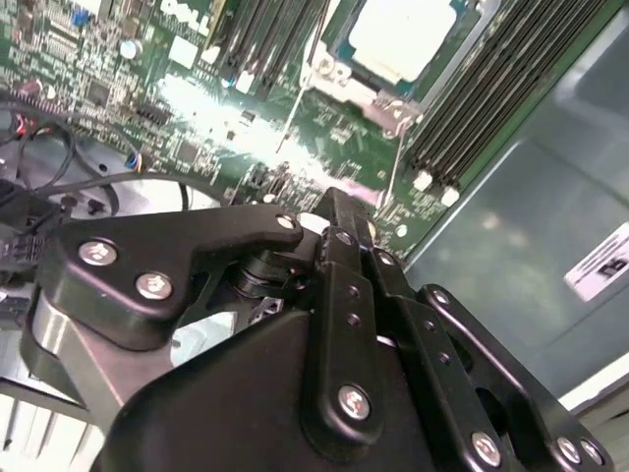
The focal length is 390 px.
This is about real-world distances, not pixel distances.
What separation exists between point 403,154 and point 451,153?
1.12 inches

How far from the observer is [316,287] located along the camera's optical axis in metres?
0.095

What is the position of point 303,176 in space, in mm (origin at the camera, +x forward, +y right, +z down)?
(250, -6, -37)

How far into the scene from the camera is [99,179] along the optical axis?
0.237m

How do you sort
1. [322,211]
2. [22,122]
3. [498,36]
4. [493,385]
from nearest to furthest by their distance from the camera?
1. [493,385]
2. [322,211]
3. [498,36]
4. [22,122]

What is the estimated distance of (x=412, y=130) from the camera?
0.758 feet

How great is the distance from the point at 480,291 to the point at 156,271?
0.565ft

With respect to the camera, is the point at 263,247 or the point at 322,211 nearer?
the point at 263,247

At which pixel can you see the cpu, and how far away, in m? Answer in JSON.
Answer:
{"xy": [403, 33], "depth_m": 0.199}

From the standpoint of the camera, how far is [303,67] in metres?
0.216

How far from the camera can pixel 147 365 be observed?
67 millimetres

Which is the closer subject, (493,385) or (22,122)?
(493,385)

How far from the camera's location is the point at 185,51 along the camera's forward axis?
8.41 inches

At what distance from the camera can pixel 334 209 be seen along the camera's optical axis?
14.7 cm

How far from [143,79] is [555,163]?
0.744 ft

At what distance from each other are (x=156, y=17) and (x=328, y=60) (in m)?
0.094

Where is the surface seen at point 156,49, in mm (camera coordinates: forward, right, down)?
(213, -86, -102)

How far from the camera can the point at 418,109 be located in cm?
22.3
